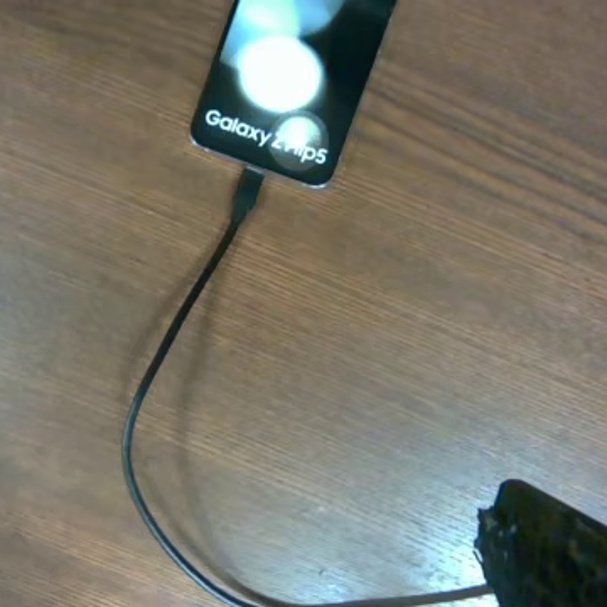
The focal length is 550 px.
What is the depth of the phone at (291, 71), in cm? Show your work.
Real span ≈ 7.1 cm
Edges: (219, 46), (359, 95)
Span in pixels = √((359 - 219)² + (95 - 46)²) = 148 px
Distance from the camera = focal length · real span / span in pixels = 550 · 7.1 / 148 = 26.4 cm
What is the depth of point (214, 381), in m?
0.274
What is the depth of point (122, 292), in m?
0.272
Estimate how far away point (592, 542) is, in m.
0.070
